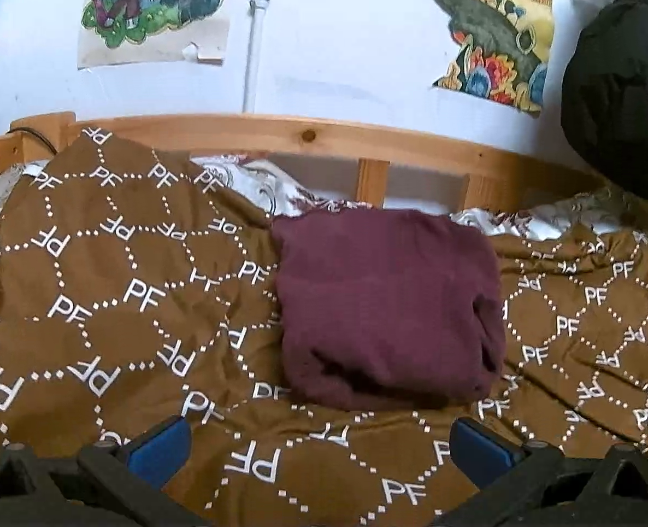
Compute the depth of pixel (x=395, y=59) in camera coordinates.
620 mm.
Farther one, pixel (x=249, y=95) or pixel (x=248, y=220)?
Pixel (x=249, y=95).
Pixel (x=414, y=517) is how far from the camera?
207 mm.
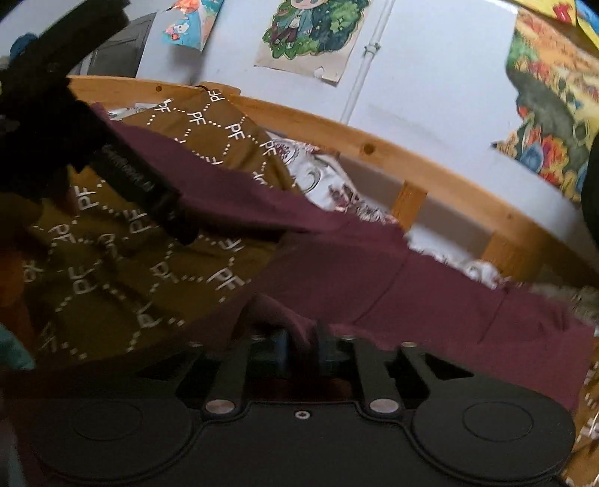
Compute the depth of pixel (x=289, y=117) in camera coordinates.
538 mm.
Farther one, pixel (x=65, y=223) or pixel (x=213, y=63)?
Pixel (x=213, y=63).
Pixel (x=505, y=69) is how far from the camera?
343 mm.
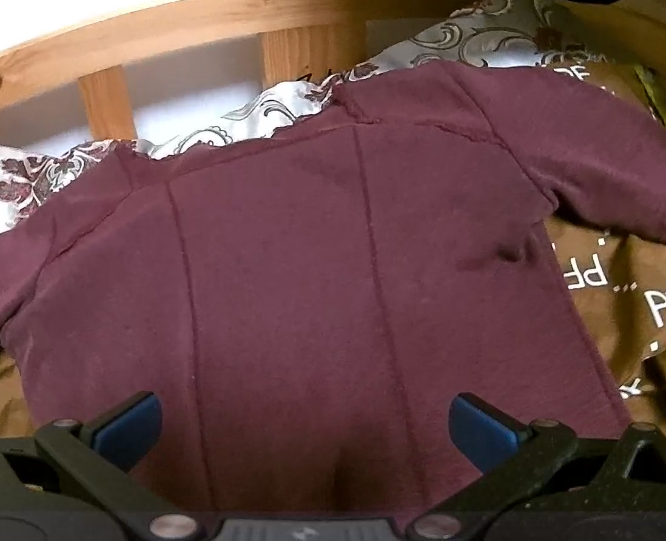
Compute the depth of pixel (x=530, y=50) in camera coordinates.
349 mm.
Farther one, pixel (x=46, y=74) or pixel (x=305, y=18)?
Pixel (x=305, y=18).
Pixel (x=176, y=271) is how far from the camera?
263 mm.
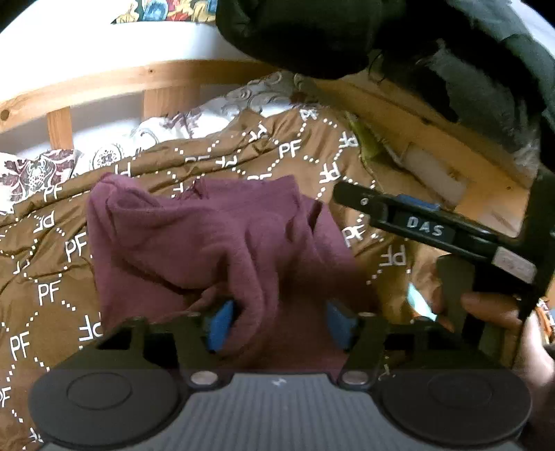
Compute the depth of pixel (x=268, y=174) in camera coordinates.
340 mm.
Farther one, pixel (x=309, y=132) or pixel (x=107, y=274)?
Pixel (x=309, y=132).
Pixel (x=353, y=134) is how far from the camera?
372 mm.
